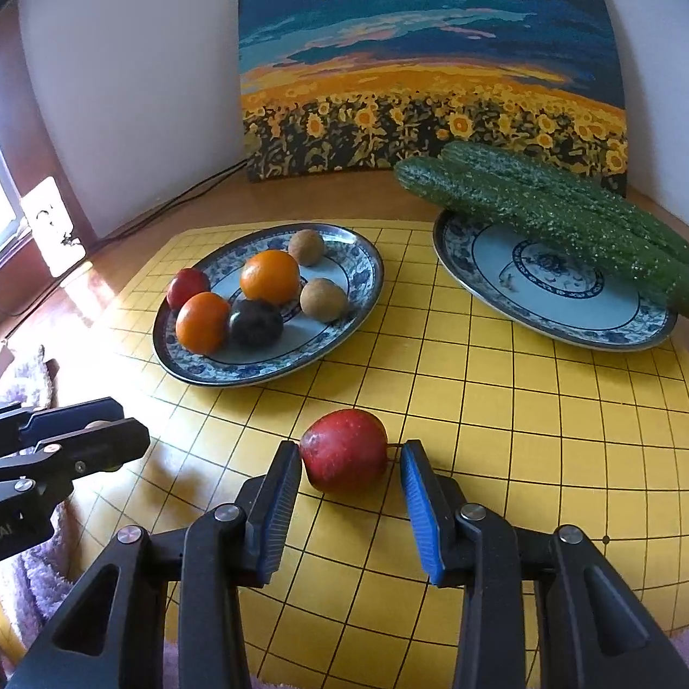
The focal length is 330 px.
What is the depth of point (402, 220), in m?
0.25
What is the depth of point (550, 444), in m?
0.12
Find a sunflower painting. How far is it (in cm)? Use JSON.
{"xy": [433, 98], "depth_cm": 27.9}
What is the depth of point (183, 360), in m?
0.17
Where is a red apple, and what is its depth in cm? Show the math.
Pixel: (345, 458)
Edges: (303, 461), (387, 443)
Size in pixels = √((387 − 303)² + (461 − 443)²) = 86 px
True size ≈ 2.9 cm
Distance = focal length × true size / size in pixels = 330 × 2.9 / 86 = 11.1 cm
